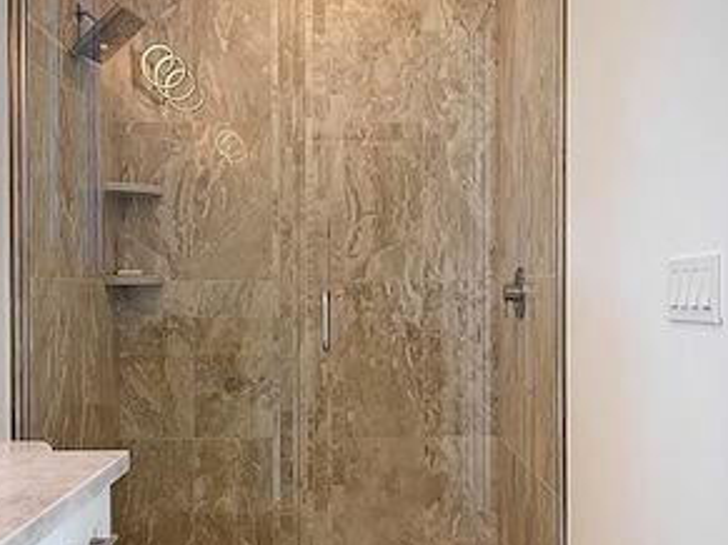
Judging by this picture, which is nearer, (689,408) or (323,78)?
(689,408)

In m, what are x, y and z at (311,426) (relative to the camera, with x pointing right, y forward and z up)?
(-0.16, 3.06, -0.46)

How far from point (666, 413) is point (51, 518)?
1.07 meters

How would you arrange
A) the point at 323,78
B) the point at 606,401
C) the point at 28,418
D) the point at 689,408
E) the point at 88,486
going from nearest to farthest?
the point at 88,486 → the point at 689,408 → the point at 606,401 → the point at 28,418 → the point at 323,78

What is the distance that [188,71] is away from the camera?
9.76ft

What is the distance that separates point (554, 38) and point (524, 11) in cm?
28

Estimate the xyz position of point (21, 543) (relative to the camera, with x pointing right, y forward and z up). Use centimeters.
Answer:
(-34, 102, -27)

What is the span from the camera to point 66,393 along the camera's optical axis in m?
2.74

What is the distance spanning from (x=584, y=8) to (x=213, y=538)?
1.79 m

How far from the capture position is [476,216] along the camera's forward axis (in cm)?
317

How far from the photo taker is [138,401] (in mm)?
2970

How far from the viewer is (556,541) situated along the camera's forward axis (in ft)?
8.39

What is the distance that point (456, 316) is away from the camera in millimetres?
3190

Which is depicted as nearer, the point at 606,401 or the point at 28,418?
the point at 606,401

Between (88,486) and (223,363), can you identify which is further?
(223,363)

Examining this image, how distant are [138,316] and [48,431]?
46 centimetres

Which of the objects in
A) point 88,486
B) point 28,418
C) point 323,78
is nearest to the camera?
point 88,486

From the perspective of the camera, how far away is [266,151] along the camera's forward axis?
9.86ft

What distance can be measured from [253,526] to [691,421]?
1726 mm

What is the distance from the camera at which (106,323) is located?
2.93 m

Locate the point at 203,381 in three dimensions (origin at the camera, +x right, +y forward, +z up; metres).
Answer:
(-0.47, 2.99, -0.32)

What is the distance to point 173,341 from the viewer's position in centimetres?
297

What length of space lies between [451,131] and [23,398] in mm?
1473
